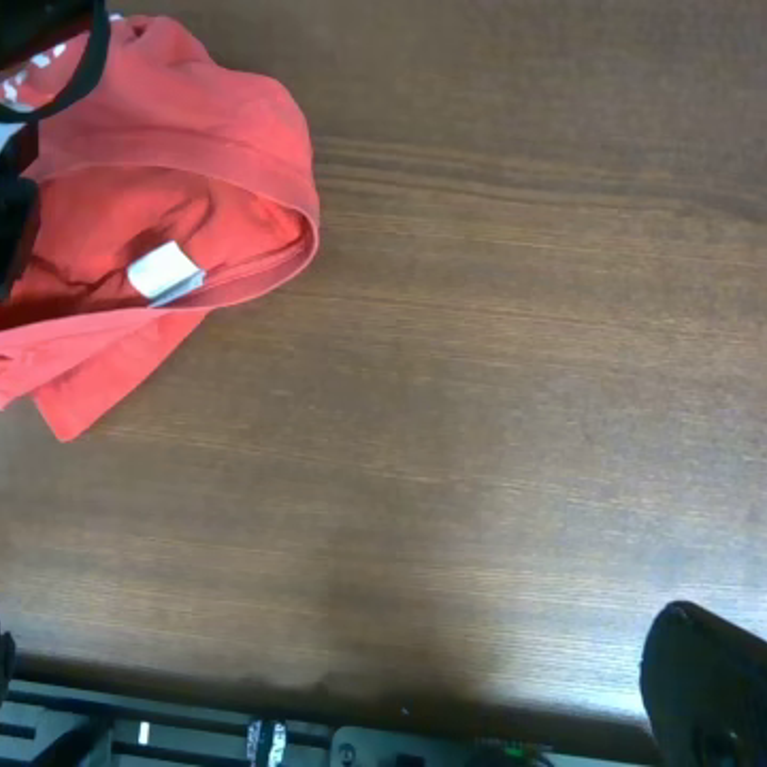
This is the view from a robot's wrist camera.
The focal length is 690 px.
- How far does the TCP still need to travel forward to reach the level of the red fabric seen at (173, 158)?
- approx. 31.6cm
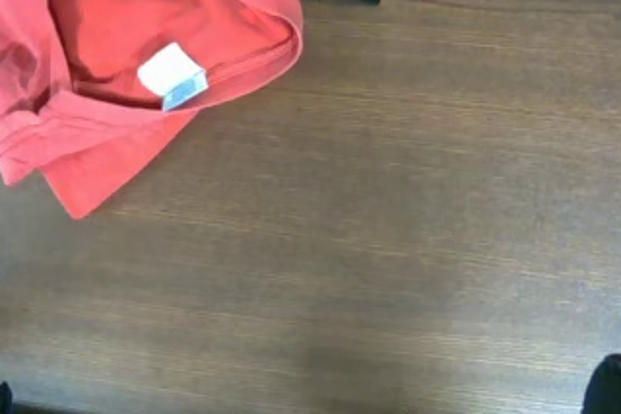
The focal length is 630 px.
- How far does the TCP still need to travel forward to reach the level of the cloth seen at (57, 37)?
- approx. 35.1cm
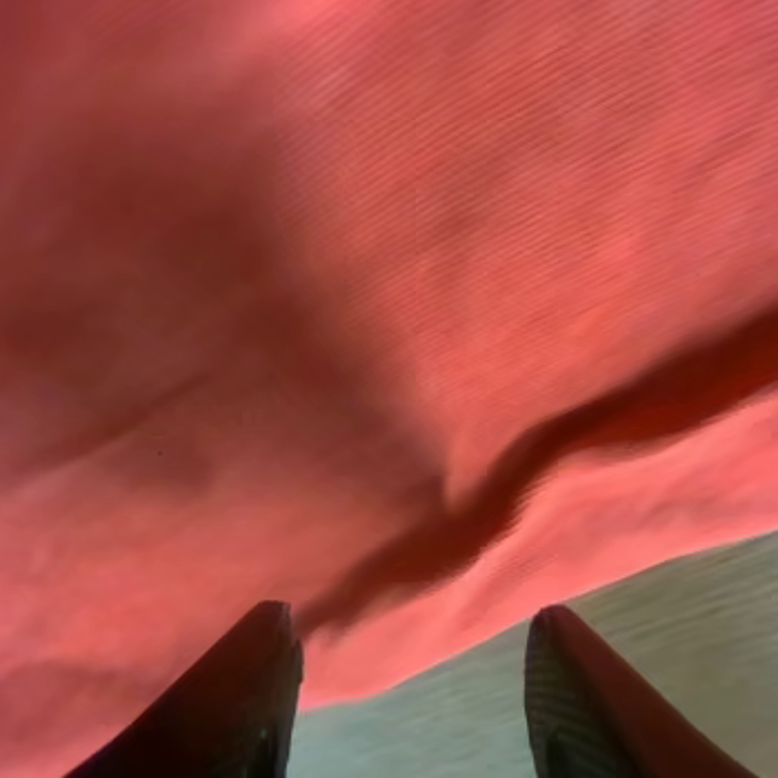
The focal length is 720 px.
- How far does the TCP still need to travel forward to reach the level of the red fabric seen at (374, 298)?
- approx. 1.9cm
